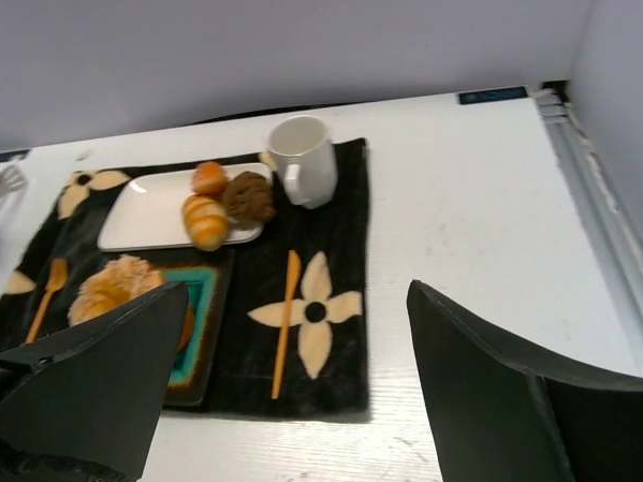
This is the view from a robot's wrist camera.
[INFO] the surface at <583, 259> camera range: 48.8 cm
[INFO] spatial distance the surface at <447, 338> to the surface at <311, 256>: 42.9 cm
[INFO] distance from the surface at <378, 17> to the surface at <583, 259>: 44.9 cm
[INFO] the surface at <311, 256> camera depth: 54.0 cm
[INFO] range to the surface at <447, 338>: 11.4 cm
